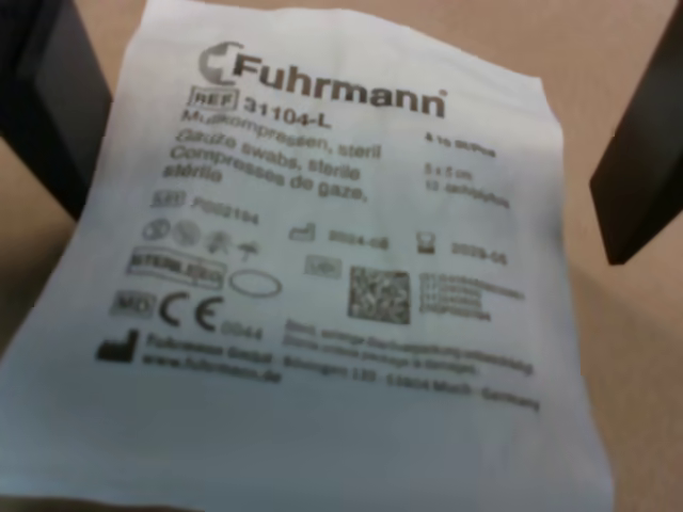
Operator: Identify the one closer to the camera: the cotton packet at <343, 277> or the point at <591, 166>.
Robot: cotton packet at <343, 277>
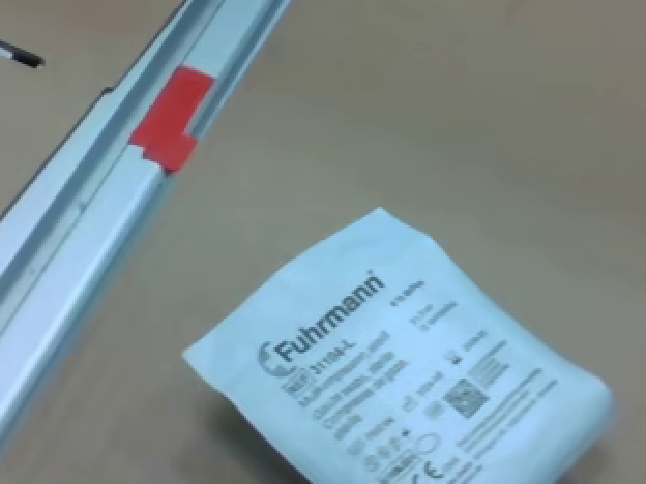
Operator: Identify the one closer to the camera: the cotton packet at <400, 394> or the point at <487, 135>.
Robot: cotton packet at <400, 394>
